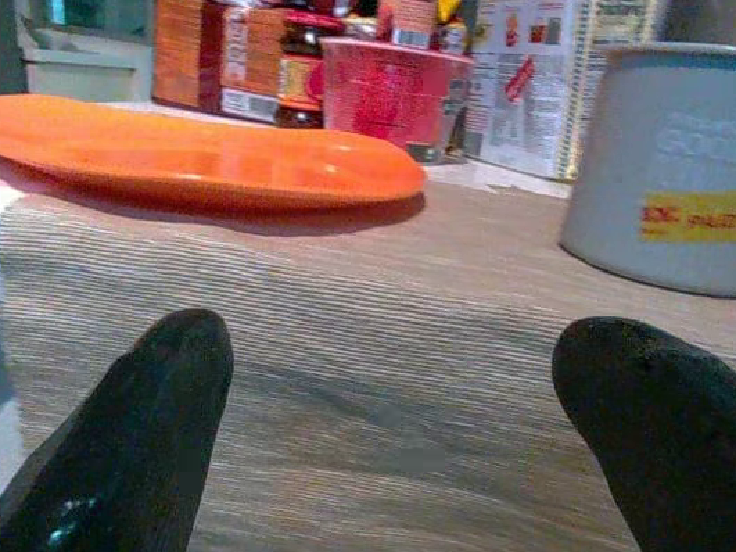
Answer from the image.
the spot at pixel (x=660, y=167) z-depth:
7.7 in
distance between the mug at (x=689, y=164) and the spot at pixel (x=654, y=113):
0.8 in
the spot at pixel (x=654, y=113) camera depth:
7.7 in
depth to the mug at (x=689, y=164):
7.5 in
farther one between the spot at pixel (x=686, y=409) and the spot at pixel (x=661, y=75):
the spot at pixel (x=661, y=75)
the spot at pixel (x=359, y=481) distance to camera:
7.5 in
